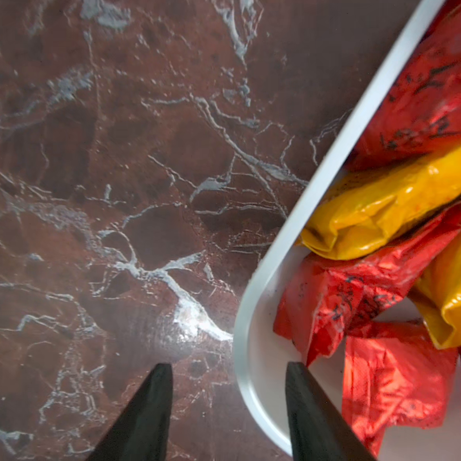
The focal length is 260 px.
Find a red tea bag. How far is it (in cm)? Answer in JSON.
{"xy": [397, 370], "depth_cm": 10.3}
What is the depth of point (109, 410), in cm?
18.5
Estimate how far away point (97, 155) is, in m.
0.17
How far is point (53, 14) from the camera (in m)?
0.16
